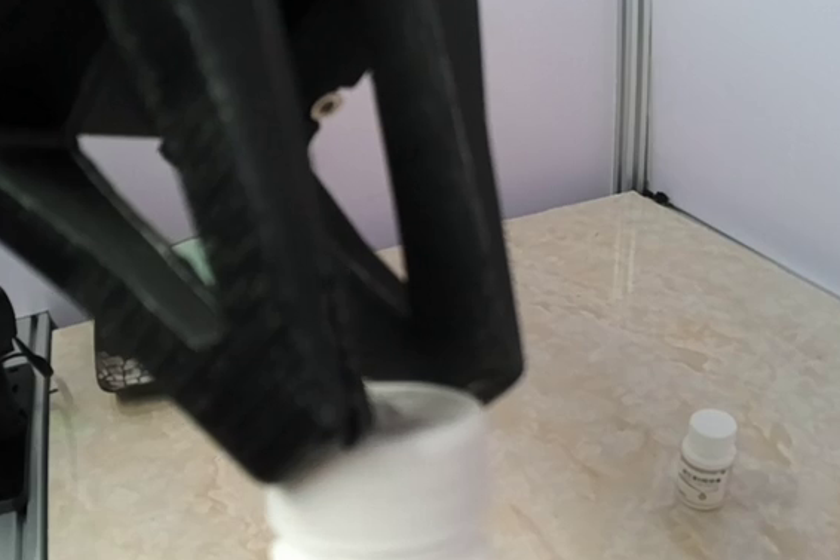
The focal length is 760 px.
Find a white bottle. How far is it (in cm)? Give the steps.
Location: (707, 456)
Edges: (681, 455), (733, 463)
Apparent size = √((733 − 681)² + (463 − 455)²) = 53 px
Physical size ≈ 3.2 cm
Depth = focal length × physical size ÷ apparent size = 760 × 3.2 ÷ 53 = 45.9 cm
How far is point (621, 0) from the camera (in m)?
0.869
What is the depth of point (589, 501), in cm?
47.0
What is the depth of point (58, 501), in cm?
51.1
